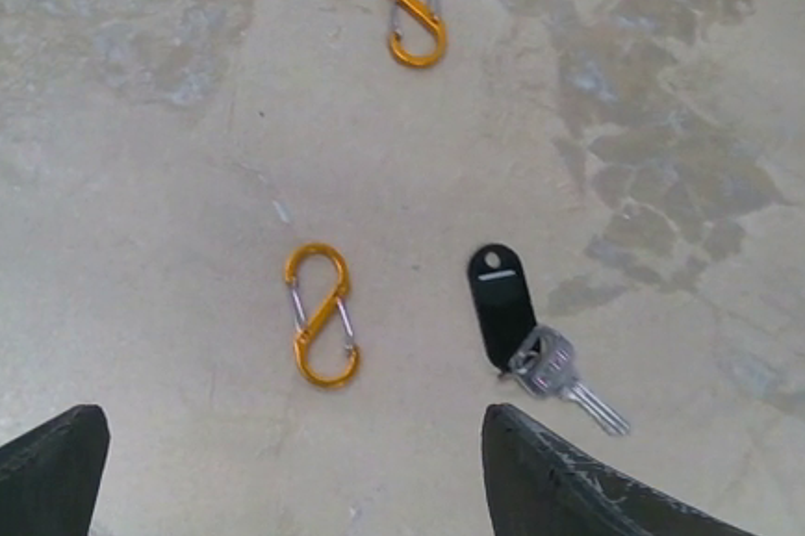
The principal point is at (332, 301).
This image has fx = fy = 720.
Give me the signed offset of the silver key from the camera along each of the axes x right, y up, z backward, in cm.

(7.8, -2.3, -26.7)

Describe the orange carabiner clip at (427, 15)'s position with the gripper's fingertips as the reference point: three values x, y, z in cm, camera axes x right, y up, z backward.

(4.5, 13.6, -13.2)

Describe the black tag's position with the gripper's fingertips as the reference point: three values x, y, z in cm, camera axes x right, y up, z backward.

(7.1, 2.5, -12.1)

